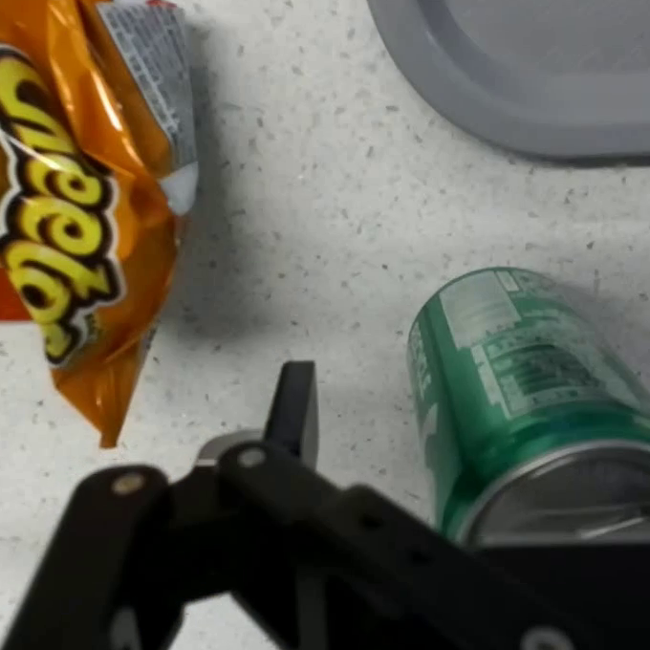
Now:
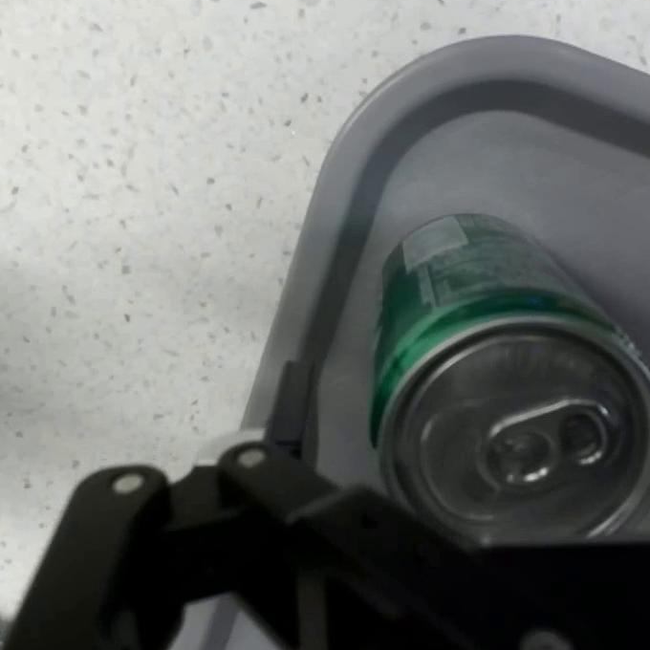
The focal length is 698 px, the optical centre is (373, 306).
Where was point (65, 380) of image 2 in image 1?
out of view
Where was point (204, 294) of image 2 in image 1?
out of view
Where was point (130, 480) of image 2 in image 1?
on the gripper
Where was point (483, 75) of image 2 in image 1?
out of view
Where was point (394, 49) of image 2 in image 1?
out of view
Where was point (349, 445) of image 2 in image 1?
out of view
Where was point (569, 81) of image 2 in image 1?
out of view
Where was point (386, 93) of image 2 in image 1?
out of view
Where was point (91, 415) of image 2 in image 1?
out of view
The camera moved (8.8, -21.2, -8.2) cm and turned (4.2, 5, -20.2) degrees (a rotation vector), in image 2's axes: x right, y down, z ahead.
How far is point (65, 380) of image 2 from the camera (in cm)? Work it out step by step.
In image 1: out of view, so can't triangulate
Depth by eye ≈ 24.0 cm
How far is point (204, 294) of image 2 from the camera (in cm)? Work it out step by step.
In image 1: out of view, so can't triangulate
Depth by eye ≈ 23.1 cm
